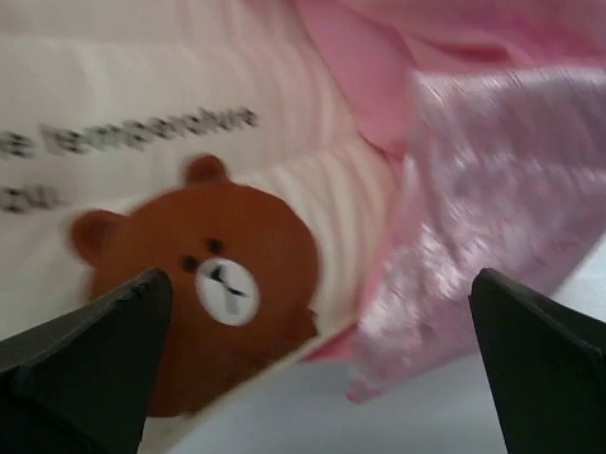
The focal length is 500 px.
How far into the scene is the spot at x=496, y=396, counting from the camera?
Approximately 12.8 centimetres.
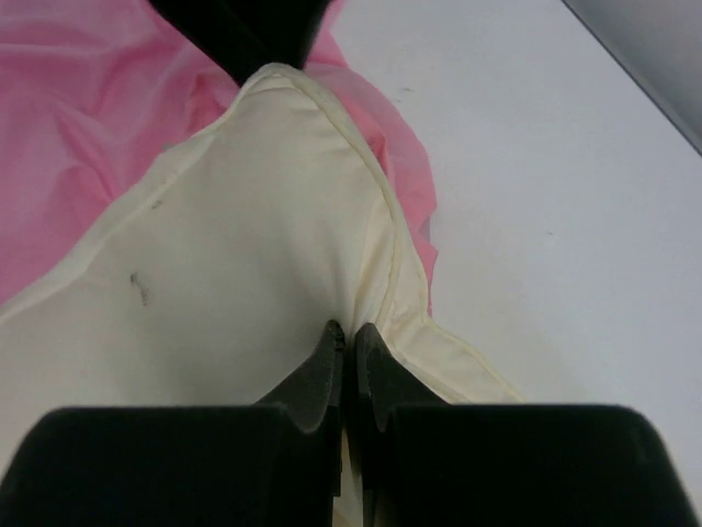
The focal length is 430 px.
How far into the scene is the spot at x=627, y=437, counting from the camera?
Approximately 3.2 centimetres.
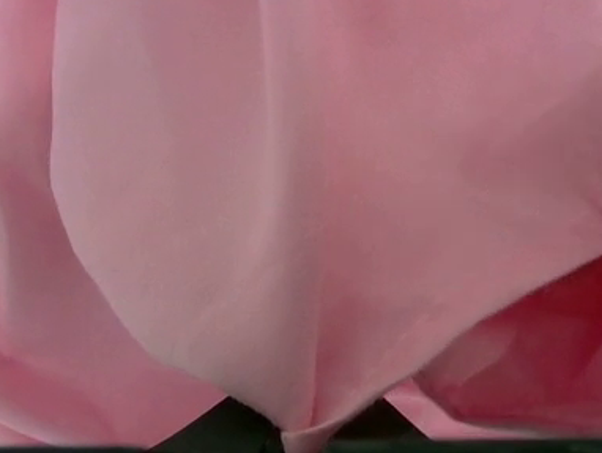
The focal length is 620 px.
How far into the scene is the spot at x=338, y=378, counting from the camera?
Approximately 10.8 centimetres.
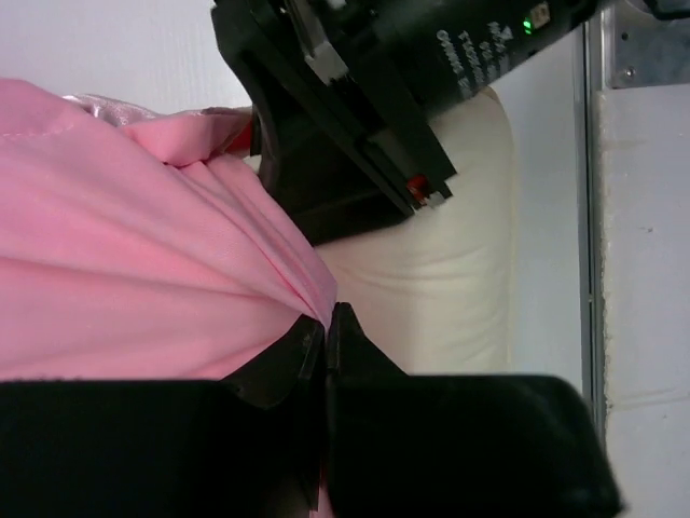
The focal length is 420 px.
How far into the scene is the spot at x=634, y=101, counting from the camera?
Approximately 34.5 centimetres.
